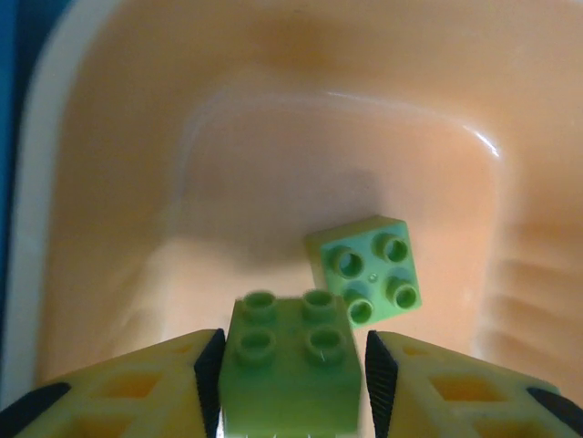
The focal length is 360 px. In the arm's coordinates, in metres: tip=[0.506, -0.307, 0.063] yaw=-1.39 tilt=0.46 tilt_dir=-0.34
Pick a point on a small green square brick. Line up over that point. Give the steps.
Small green square brick: pixel (361, 260)
Going straight down, the gripper lands at: (296, 348)
Error right in the picture ≈ 0.027 m
Error up in the picture ≈ 0.018 m
Picture right, in the arm's axes = (cos(yaw), sin(yaw)) = (cos(-1.39), sin(-1.39)) = (0.180, -0.984)
Picture up, in the arm's axes = (-sin(yaw), cos(yaw)) = (0.984, 0.180)
Move = error right · picture right + error up · picture up = 0.027 · (0.180, -0.984) + 0.018 · (0.984, 0.180) = (0.023, -0.023) m
Goal = tip + move = (0.506, -0.307) + (0.023, -0.023) = (0.529, -0.330) m
Distance to move = √(0.023² + (-0.023)²) = 0.033 m
Lined up to begin with (within 0.02 m)? 0.033 ≥ 0.02, so no
